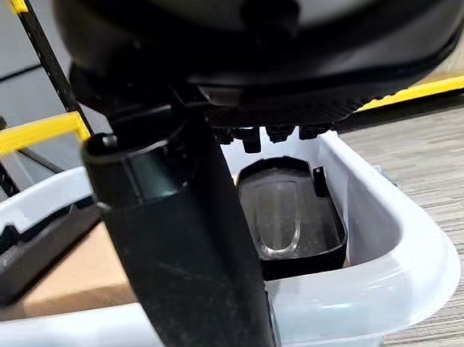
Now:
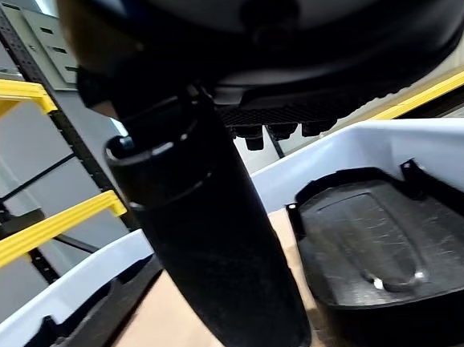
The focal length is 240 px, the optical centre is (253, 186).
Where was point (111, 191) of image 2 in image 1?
[78, 112]
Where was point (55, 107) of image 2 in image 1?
[26, 8]
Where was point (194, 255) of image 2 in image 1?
on the gripper
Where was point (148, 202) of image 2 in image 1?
moved
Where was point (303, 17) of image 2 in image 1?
on the gripper
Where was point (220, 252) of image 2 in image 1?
moved
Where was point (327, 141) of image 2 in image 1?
hidden
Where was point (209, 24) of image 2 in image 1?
on the gripper
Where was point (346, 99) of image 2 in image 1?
on the gripper
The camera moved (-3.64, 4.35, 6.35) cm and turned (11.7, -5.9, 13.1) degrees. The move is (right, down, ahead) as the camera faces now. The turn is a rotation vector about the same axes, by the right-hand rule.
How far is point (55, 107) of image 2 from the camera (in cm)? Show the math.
Match in image 1: (26, 8)
Lens distortion: too large to triangulate
Estimated depth ≈ 81.2 cm
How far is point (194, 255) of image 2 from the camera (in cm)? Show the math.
Match in image 1: it moves with the camera, so can't triangulate
Estimated depth ≈ 6.9 cm
